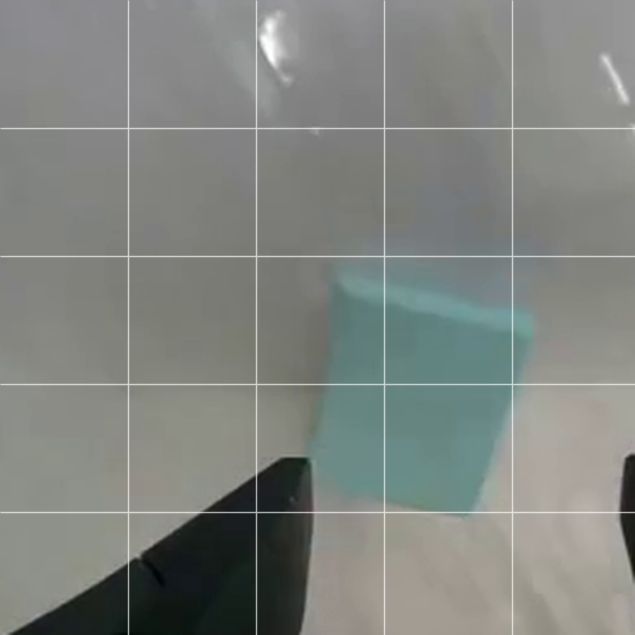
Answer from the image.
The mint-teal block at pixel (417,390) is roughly three centimetres across.
